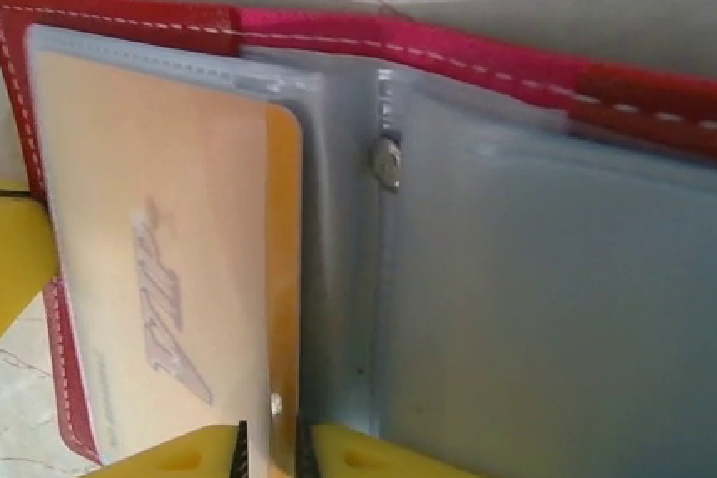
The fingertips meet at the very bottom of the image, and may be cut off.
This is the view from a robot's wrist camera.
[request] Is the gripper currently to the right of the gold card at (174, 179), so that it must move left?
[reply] Yes
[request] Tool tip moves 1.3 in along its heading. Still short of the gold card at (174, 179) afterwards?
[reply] No
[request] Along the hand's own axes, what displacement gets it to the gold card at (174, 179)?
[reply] Left 0.5 in, up 1.4 in and forward 0.7 in
